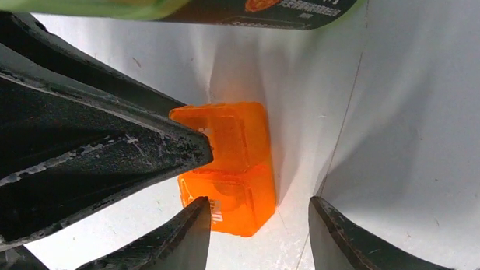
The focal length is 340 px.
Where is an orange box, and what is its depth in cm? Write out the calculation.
Pixel: (234, 179)
Endpoints: (217, 104), (231, 233)
Size in pixels = sqrt((231 - 217)^2 + (233 - 104)^2) = 130 px
Real size: about 5.7 cm
Distance from the camera = focal length * real size / size in pixels = 340 * 5.7 / 130 = 14.9 cm
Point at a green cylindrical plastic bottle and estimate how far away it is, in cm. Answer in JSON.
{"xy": [298, 3], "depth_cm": 8.4}
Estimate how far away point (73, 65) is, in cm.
14.0
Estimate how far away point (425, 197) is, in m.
0.125
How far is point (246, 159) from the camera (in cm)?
13.9
